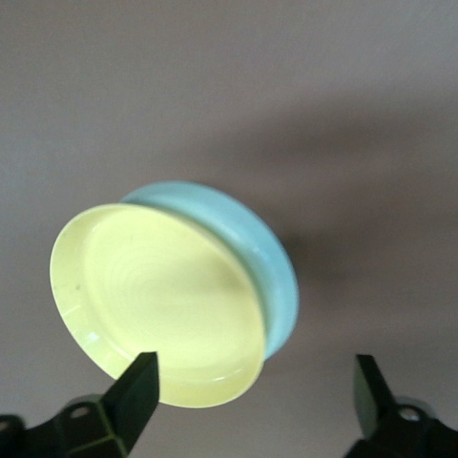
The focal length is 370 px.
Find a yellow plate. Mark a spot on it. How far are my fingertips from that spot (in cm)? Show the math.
Where the fingertips would meet: at (259, 364), depth ≈ 16.4 cm
Yellow plate: at (144, 281), depth ≈ 26.4 cm
Forward = object depth - fingertip depth = 26.4 - 16.4 = 10.0 cm
Right of the fingertips ≈ -8.9 cm
Down from the fingertips ≈ -2.4 cm
Total distance = sqrt(forward^2 + right^2 + down^2) = sqrt(10.0^2 + (-8.9)^2 + (-2.4)^2) = 13.6 cm
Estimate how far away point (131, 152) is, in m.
0.290
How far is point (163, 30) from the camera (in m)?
0.247
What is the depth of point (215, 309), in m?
0.257
